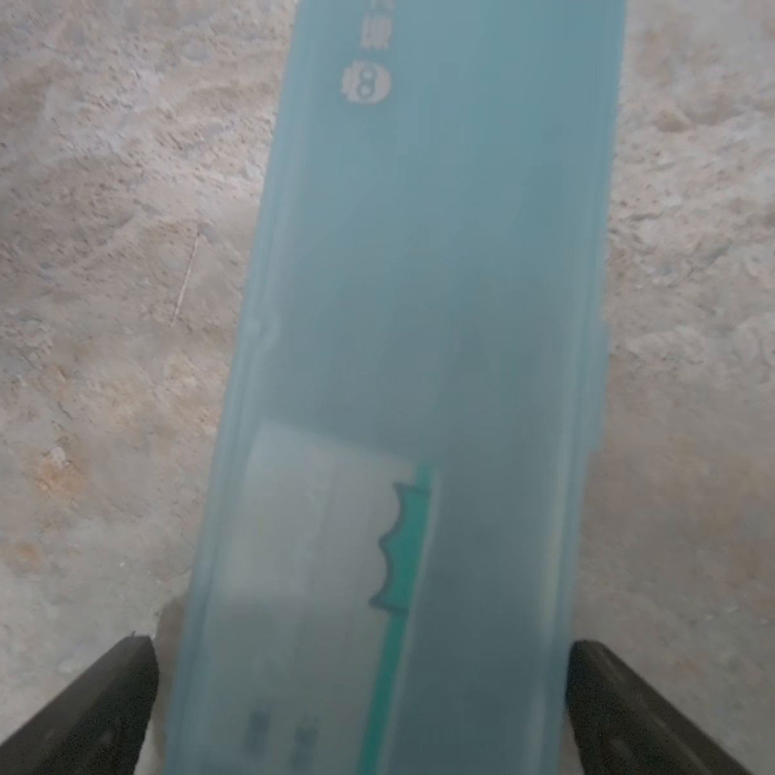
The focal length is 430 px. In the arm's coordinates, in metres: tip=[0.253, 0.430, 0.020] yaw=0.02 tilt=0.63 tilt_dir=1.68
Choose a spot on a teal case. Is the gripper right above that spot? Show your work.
Teal case: pixel (374, 647)
Where the gripper would land: (365, 642)
Error right in the image: about 0.002 m
Error up in the image: about -0.001 m
Image right, in the arm's axes = (cos(yaw), sin(yaw)) = (cos(0.02), sin(0.02)) = (1.000, 0.020)
Image up, in the arm's axes = (-sin(yaw), cos(yaw)) = (-0.020, 1.000)
Move = error right * image right + error up * image up = 0.002 * (1.000, 0.020) + (-0.001) * (-0.020, 1.000) = (0.002, -0.001) m
Goal = tip + move = (0.253, 0.430) + (0.002, -0.001) = (0.255, 0.429) m
Distance to move = sqrt(0.002^2 + (-0.001)^2) = 0.002 m
Lined up (within 0.02 m)? 0.002 < 0.02, so yes
